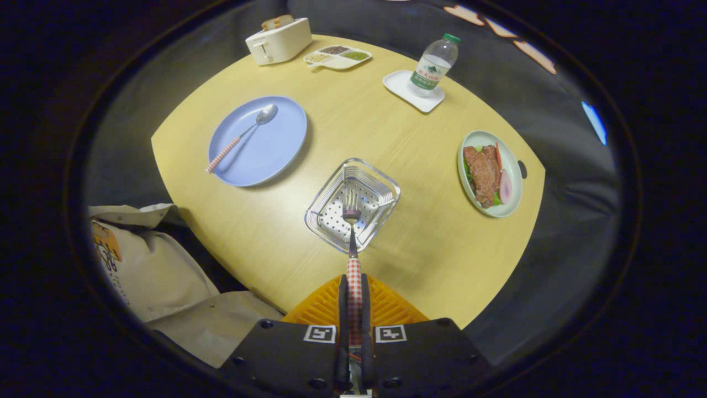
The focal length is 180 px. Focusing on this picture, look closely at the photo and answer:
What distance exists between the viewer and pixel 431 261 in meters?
0.301

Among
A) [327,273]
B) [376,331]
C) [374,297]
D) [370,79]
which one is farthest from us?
[370,79]

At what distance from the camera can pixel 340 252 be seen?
0.292 m

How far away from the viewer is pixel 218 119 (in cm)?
29.8

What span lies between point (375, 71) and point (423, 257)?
19.76 inches

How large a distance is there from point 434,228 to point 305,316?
28.6 centimetres

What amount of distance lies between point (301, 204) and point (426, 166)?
9.45 inches

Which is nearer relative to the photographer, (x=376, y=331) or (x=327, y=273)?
(x=376, y=331)

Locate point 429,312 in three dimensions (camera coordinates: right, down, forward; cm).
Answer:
(14.9, 25.1, 29.0)

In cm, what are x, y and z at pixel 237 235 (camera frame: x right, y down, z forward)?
(-22.7, 6.3, 28.6)

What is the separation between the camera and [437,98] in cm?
32.4

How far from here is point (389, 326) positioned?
6.5cm

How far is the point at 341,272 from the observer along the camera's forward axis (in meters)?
0.288

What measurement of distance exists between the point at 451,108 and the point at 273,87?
43.7 cm

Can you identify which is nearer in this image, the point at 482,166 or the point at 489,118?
the point at 482,166

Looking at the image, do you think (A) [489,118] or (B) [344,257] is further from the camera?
(A) [489,118]

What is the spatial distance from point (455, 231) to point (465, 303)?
204 millimetres

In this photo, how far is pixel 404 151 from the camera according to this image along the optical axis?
31.6 cm

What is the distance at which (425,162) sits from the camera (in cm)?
31.7

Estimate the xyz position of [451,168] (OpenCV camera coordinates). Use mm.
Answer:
(188, -86, 320)

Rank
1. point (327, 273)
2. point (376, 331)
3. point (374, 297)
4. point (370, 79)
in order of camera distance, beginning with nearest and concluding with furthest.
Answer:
1. point (376, 331)
2. point (374, 297)
3. point (327, 273)
4. point (370, 79)

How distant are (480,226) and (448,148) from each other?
199mm

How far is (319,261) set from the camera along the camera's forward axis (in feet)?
0.950
